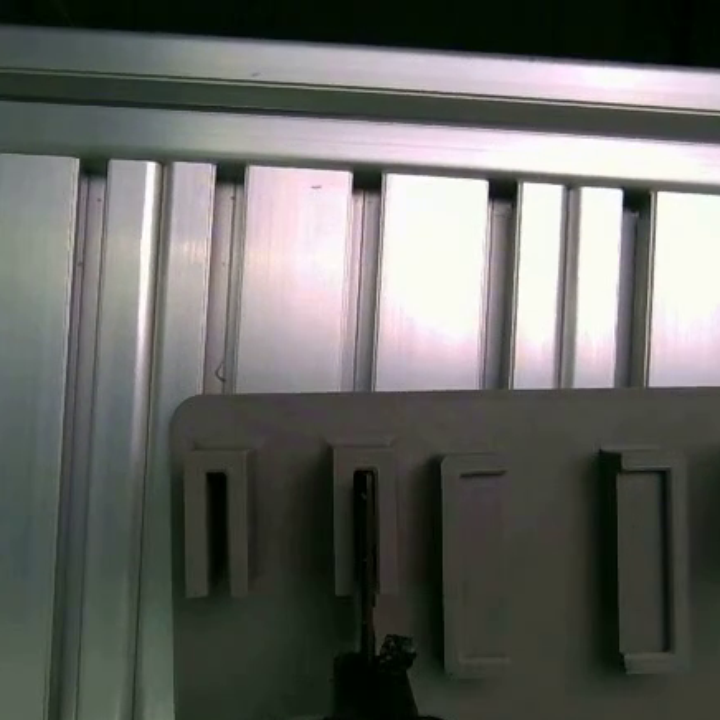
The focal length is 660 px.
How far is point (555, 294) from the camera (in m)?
0.19
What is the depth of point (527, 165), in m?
0.19
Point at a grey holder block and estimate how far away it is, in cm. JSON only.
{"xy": [644, 479], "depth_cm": 17.5}
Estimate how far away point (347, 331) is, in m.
0.19
